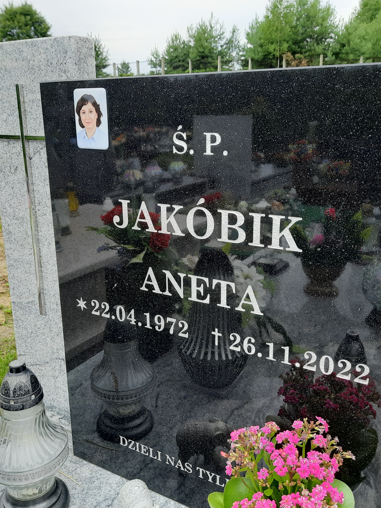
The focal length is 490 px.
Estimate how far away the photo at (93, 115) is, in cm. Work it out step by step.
Edges: (89, 88), (92, 149)
Actual size ≈ 10.8 cm
Apparent size = √((92 - 89)² + (149 - 88)²) = 61 px
Distance = focal length × actual size / apparent size = 490 × 10.8 / 61 = 86.8 cm
